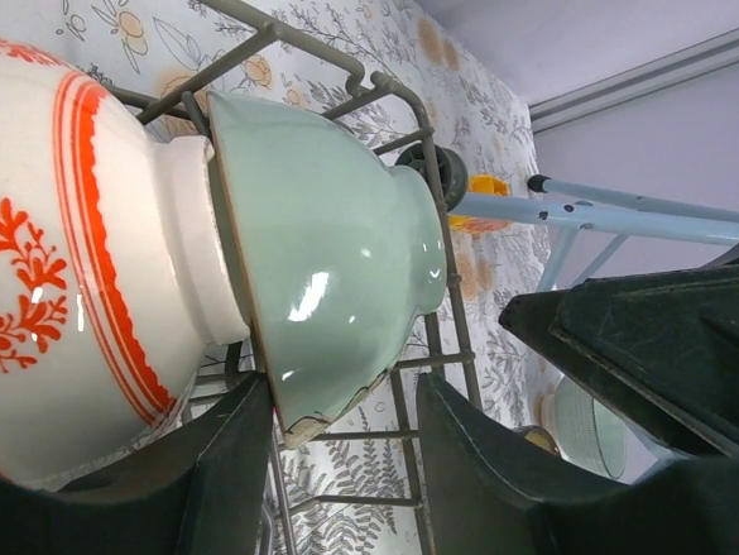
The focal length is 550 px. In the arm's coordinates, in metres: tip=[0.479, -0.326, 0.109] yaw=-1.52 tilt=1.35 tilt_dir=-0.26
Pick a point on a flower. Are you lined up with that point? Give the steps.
Flower: pixel (260, 79)
Going straight down, the gripper lands at: (347, 377)
Offset right in the picture: about 0.038 m (measured parallel to the ground, though from here the point appears left of the landing spot)
Offset up in the picture: about 0.171 m
Picture right, in the arm's axes = (cos(yaw), sin(yaw)) = (cos(-1.52), sin(-1.52)) = (0.051, -0.999)
Picture up, in the arm's axes = (-sin(yaw), cos(yaw)) = (0.999, 0.051)
Move = offset right * picture right + offset up * picture up = 0.038 * (0.051, -0.999) + 0.171 * (0.999, 0.051) = (0.173, -0.029) m
New position = tip + move = (0.479, -0.326) + (0.173, -0.029) = (0.652, -0.355) m
Distance to move = sqrt(0.173^2 + (-0.029)^2) = 0.175 m
Lined up (within 0.02 m)? 0.175 >= 0.02, so no
